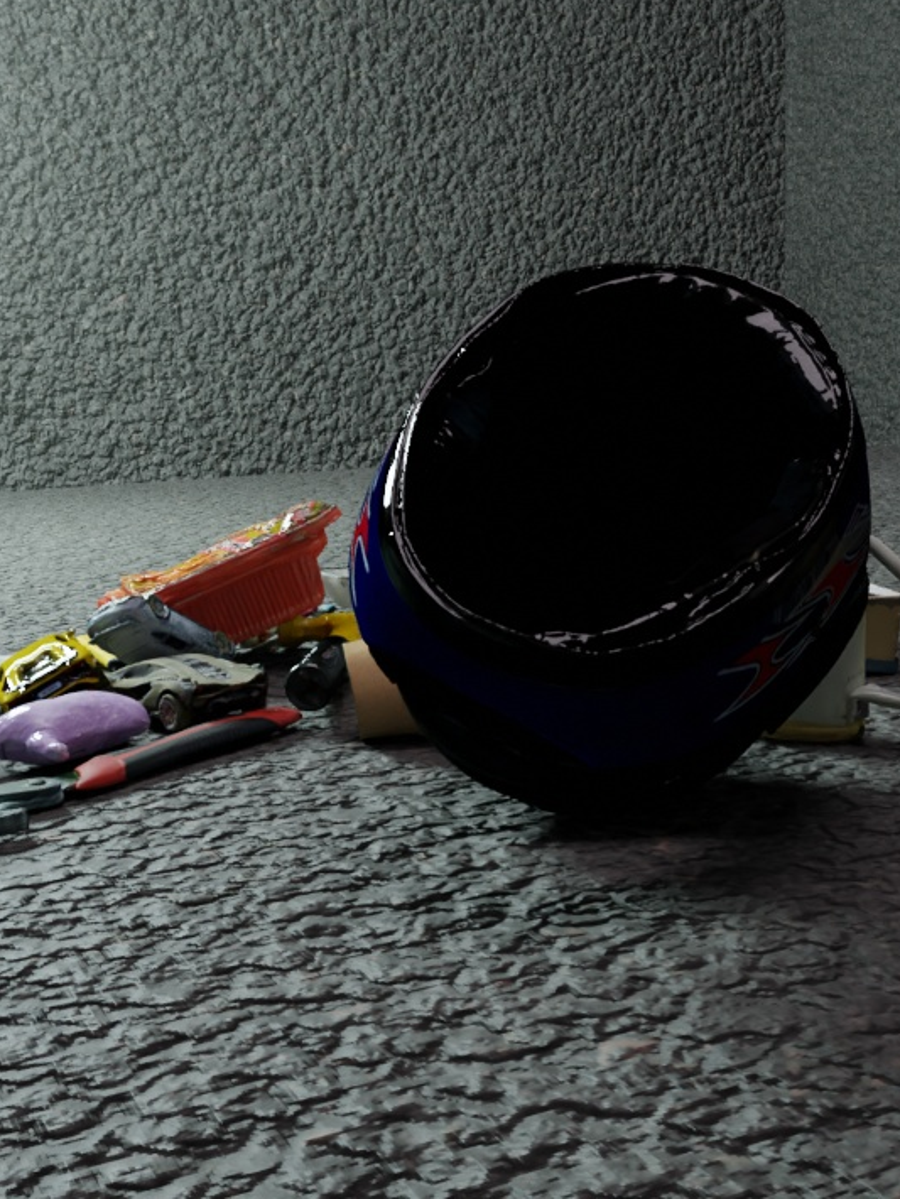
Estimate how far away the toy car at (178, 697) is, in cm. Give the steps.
Opposite edges: (132, 697), (262, 668)
True size across the view: about 8.9 cm
Size in the image = sqrt((262 - 132)^2 + (697 - 668)^2) = 133 px
Focal length: about 1550 px
Distance from the camera = focal length * true size / size in the image = 1550 * 8.9 / 133 = 103.7 cm
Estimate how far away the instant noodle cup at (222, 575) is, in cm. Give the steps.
Opposite edges: (102, 607), (339, 509)
True size across the view: about 20.2 cm
Size in the image = sqrt((339 - 102)^2 + (607 - 509)^2) = 256 px
Distance from the camera = focal length * true size / size in the image = 1550 * 20.2 / 256 = 122.3 cm
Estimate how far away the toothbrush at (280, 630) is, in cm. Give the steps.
Opposite edges: (237, 645), (347, 615)
True size across the view: about 9.9 cm
Size in the image = sqrt((347 - 237)^2 + (645 - 615)^2) = 114 px
Distance from the camera = focal length * true size / size in the image = 1550 * 9.9 / 114 = 134.6 cm
